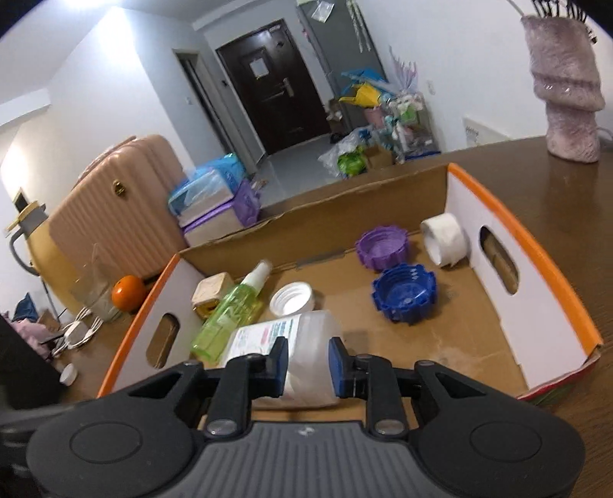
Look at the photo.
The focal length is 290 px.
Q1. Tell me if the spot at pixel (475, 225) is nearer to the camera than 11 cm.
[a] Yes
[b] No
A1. b

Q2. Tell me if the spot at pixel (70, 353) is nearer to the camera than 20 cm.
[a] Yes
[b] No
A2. b

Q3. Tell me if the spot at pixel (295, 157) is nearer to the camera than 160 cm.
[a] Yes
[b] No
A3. b

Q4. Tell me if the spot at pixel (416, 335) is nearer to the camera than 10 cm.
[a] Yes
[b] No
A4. b

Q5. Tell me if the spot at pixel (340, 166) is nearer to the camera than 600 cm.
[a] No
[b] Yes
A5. b

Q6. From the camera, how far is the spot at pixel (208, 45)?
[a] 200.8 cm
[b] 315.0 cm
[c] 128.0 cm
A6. b

